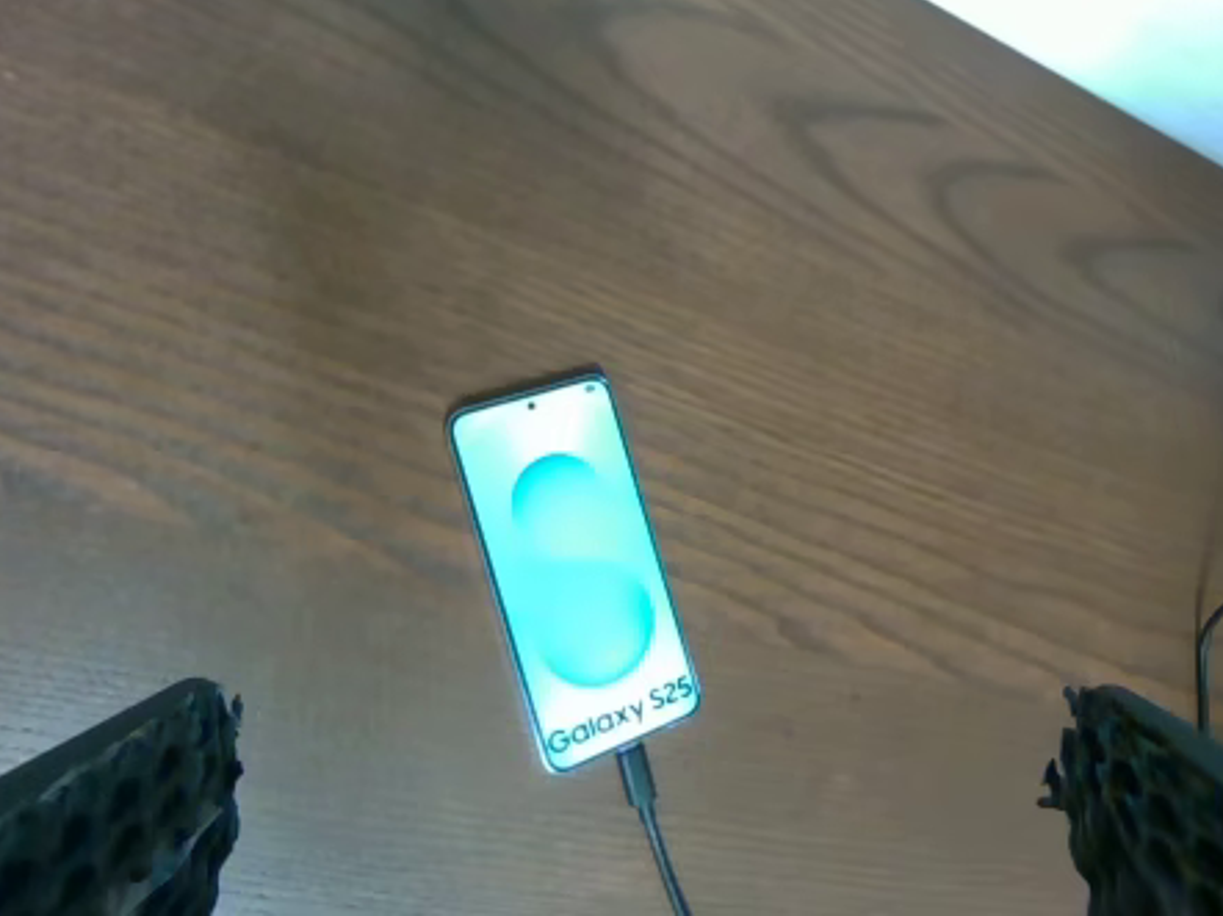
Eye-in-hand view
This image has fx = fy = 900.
**Question:** camera to the phone distance pls
Options: 14.1 in | 23.0 in
**Answer:** 14.1 in

**Question:** Longest visible extent of the phone?
Options: 1.7 in | 5.8 in | 3.2 in
**Answer:** 5.8 in

**Question:** Please work out how wide the phone is.
Options: 4.4 in | 2.6 in
**Answer:** 2.6 in

